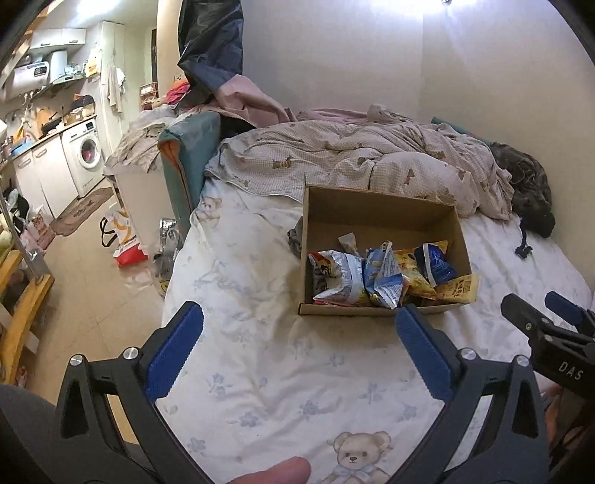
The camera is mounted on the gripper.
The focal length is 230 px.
In this image, the depth of the surface at x=332, y=405 is roughly 24 centimetres.
Relative to the camera, the surface at x=428, y=111 sits at a depth of 143 centimetres.
The z-distance from the camera to the surface at x=418, y=69 is 132 centimetres.
Of the surface at x=312, y=348 and the surface at x=142, y=341, the shallower in depth is the surface at x=312, y=348.
